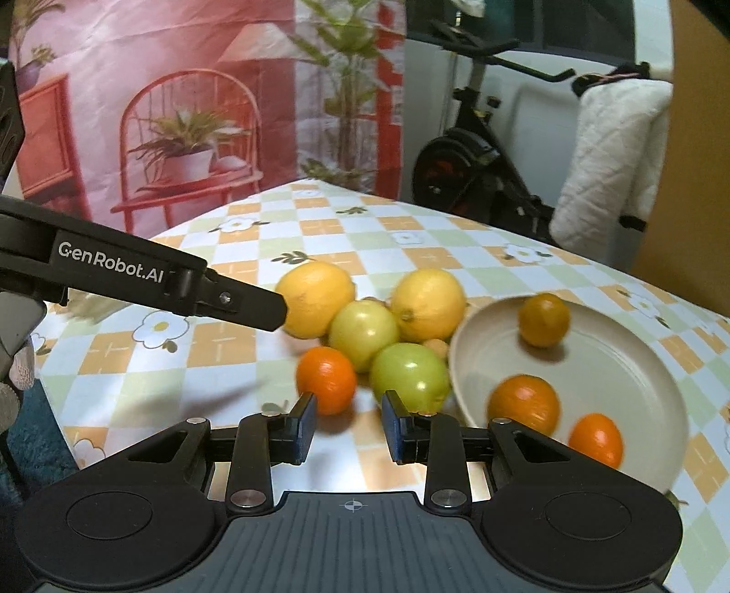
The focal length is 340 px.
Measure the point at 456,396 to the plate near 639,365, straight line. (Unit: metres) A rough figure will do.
0.18 metres.
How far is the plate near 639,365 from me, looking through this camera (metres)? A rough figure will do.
0.20 metres.
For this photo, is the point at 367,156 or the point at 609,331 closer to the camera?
The point at 609,331.
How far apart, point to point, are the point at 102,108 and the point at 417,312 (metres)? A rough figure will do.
0.94 metres.
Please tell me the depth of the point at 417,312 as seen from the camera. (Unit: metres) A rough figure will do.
0.22 metres.
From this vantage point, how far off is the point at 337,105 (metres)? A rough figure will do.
0.90 metres.
